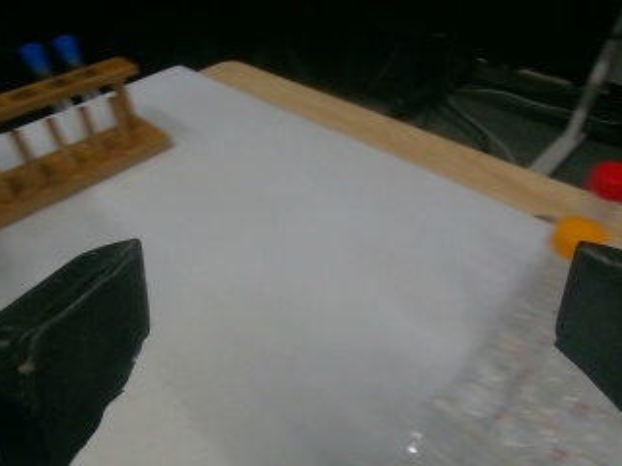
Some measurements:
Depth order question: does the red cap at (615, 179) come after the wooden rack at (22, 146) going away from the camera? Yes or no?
no
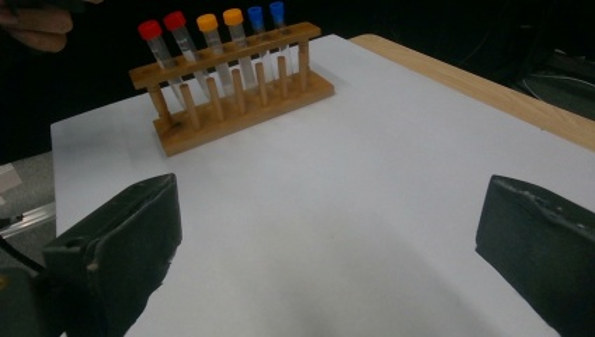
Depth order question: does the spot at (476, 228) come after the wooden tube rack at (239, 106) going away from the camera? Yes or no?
no
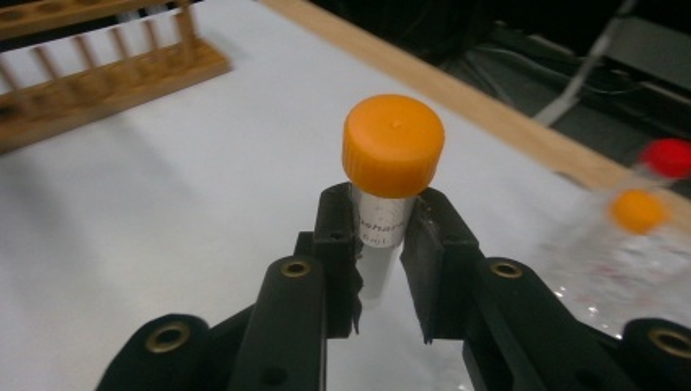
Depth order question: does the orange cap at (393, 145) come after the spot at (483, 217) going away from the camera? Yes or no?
no
